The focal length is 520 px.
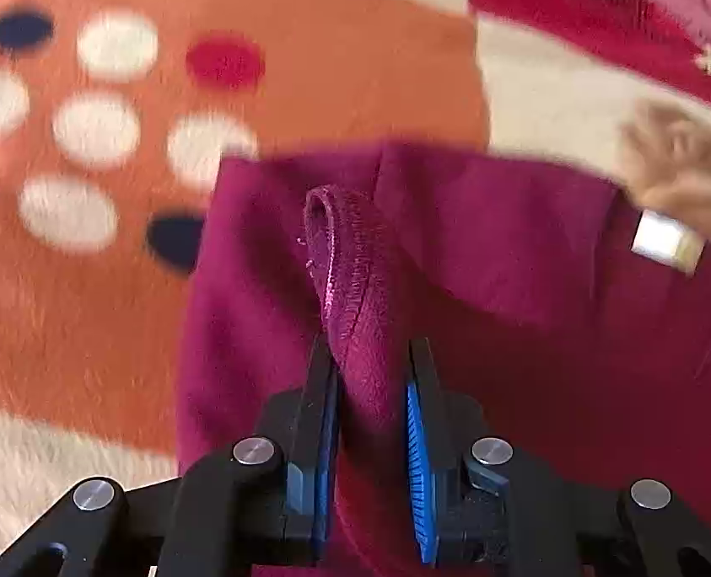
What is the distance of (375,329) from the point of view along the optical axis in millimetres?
109

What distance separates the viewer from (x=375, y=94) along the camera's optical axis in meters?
0.22

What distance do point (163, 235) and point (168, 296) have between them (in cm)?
2.5

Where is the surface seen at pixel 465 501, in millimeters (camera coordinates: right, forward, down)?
(17, 74, 33)

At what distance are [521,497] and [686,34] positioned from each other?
542 millimetres

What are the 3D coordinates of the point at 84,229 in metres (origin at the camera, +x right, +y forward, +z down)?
(-0.107, 0.183, -0.021)

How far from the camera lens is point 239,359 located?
0.543ft

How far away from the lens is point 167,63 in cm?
19.8

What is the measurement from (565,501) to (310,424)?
0.143 feet

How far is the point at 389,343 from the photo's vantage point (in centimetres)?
10.8

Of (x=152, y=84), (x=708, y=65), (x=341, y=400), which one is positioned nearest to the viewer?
(x=341, y=400)

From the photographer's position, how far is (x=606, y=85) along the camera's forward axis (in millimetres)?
277

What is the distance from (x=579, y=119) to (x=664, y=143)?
6.8 centimetres

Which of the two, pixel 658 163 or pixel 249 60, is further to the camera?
pixel 658 163

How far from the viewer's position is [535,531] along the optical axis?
0.206 feet

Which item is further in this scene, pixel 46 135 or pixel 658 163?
pixel 658 163

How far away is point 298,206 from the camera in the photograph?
17.7 cm

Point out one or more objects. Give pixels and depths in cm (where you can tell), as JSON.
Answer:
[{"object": "white label", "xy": [665, 240], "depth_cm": 23.2}, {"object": "dark red fleece garment", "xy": [585, 379]}]
